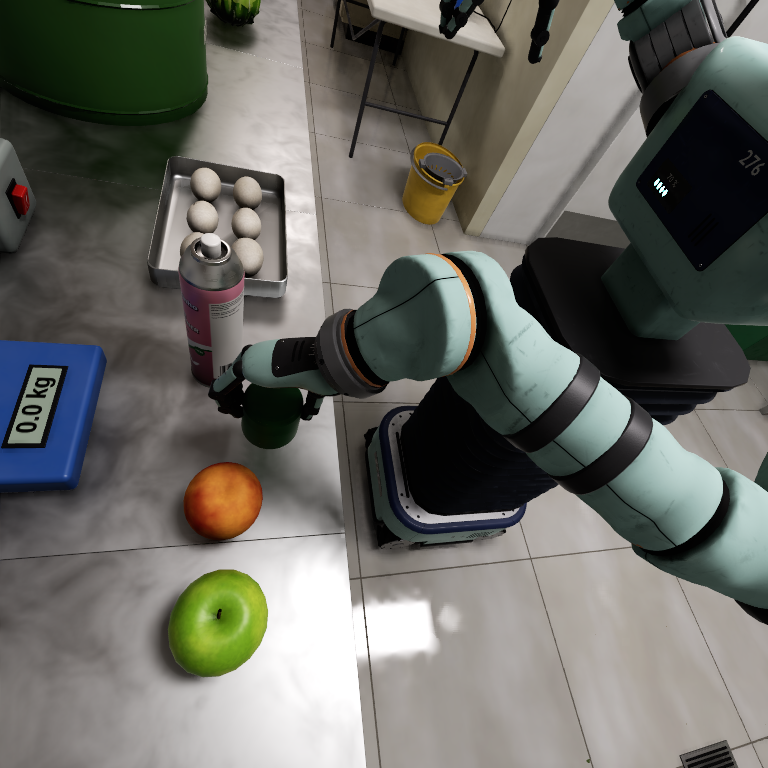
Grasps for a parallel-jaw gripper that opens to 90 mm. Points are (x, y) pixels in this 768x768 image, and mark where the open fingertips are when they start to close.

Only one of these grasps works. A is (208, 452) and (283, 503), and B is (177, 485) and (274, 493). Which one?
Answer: B

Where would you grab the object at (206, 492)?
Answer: [[171, 510], [272, 496]]

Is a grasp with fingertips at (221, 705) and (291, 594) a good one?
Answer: No

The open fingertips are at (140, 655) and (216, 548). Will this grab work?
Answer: No

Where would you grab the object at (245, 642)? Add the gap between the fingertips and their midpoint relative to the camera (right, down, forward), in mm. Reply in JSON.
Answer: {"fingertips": [[157, 651], [274, 593]], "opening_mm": 90, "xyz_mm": [-130, 188, 338]}

